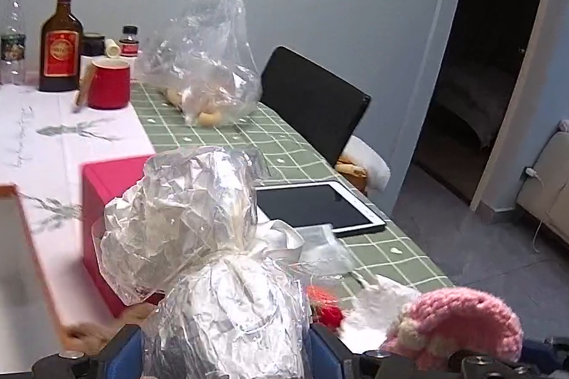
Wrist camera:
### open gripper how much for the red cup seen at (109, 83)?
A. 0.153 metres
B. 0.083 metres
B.

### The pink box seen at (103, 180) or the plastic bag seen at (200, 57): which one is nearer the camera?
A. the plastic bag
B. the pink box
B.

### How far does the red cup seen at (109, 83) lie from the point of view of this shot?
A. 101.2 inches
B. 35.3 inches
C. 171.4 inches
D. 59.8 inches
B.

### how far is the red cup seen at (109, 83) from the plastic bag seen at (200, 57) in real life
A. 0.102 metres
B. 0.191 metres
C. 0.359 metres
B.

